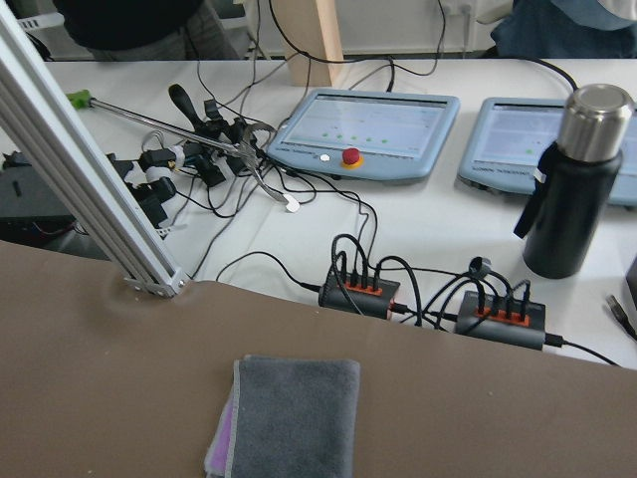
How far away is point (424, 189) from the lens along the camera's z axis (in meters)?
0.720

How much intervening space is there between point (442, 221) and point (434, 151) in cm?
12.8

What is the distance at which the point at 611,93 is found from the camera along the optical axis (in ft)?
1.414

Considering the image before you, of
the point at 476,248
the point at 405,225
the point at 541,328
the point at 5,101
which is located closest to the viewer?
the point at 5,101

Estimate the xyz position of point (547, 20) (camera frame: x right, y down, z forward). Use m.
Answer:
(0.520, -0.495, 1.045)

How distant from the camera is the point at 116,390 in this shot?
1.567 feet

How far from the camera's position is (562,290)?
0.567 m

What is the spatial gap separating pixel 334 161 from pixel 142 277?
37.2 centimetres

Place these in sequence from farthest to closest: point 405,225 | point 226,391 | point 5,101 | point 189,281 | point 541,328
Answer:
1. point 405,225
2. point 189,281
3. point 541,328
4. point 226,391
5. point 5,101

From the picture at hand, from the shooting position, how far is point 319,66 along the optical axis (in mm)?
954

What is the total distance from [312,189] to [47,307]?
41.9cm

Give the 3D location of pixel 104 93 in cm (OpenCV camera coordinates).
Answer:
(-55.0, -36.9, 117.3)

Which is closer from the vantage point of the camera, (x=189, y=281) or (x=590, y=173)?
(x=590, y=173)

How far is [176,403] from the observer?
45.6cm

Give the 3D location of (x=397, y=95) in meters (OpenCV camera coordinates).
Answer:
(0.144, -0.264, 0.852)

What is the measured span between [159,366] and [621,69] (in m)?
0.900

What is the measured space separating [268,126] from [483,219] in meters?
0.374

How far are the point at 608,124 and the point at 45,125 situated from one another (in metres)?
0.488

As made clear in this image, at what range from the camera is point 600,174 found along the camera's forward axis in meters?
0.454

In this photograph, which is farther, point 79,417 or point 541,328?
point 541,328

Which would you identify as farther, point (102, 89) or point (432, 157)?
point (102, 89)

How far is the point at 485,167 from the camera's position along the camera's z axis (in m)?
0.692

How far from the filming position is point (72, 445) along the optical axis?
1.469 feet
